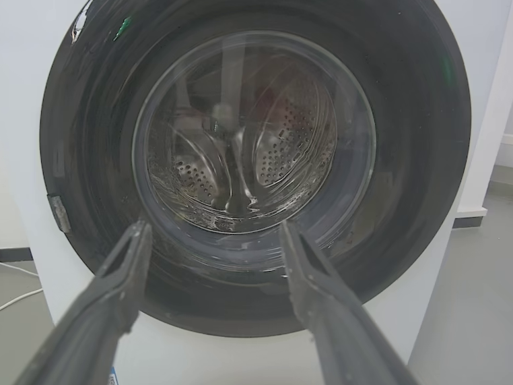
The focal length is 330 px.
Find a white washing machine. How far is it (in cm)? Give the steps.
Position in the image: (217, 106)
Edges: (15, 192), (459, 192)
Size in pixels = 459 - 15 = 444 px
Physical size ≈ 55.3 cm
Distance = focal length * physical size / size in pixels = 330 * 55.3 / 444 = 41.1 cm
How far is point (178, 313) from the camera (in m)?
0.469
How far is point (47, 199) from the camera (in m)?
0.419
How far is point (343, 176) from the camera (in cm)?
47.6
